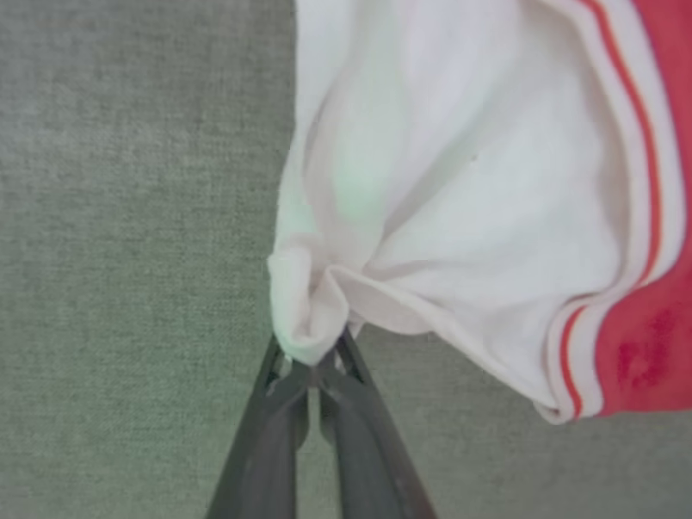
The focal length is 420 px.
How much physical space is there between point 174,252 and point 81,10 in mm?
60

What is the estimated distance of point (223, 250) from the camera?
0.340 ft

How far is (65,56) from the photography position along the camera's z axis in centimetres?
9.1

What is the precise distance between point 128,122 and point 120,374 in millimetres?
64

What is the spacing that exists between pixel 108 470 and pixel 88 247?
64mm

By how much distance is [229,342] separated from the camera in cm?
10.9

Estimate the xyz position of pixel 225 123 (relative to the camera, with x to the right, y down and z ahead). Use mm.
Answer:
(-29, -33, 99)

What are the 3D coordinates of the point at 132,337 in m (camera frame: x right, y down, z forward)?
(-0.055, 0.020, 0.105)

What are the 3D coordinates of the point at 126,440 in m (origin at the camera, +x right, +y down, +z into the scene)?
(-0.060, 0.050, 0.111)

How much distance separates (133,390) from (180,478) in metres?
0.030

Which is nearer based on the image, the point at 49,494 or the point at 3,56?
the point at 3,56

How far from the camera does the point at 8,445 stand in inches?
4.25

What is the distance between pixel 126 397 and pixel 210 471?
1.26 inches

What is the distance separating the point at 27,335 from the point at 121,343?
0.024m

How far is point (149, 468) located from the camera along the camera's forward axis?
114 mm

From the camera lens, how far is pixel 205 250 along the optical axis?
0.339 ft

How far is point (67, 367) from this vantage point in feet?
0.344

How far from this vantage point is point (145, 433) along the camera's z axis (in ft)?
0.366

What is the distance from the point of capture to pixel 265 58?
97mm
